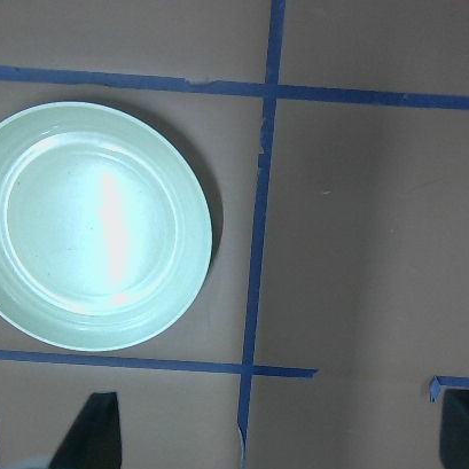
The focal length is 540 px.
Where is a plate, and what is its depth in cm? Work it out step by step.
Location: (83, 224)
Endpoints: (82, 103), (82, 350)
Size in the image = 350 − 103 = 247 px
True size ≈ 19.4 cm
Depth = focal length × true size ÷ size in the image = 540 × 19.4 ÷ 247 = 42.4 cm
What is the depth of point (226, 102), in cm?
39.8
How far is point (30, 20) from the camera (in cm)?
38.0
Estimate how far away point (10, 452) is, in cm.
51.0
